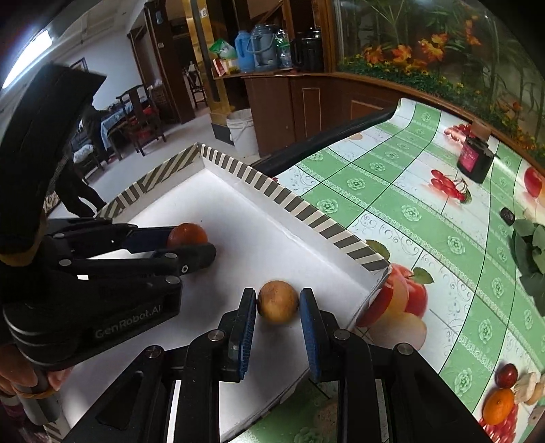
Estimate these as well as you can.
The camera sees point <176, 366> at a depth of 0.064 metres.
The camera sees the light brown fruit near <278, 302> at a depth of 0.110 metres.
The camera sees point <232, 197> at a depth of 0.200 metres.
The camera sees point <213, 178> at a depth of 0.220 metres.
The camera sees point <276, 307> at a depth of 0.110 metres.
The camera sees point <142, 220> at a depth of 0.193 metres.
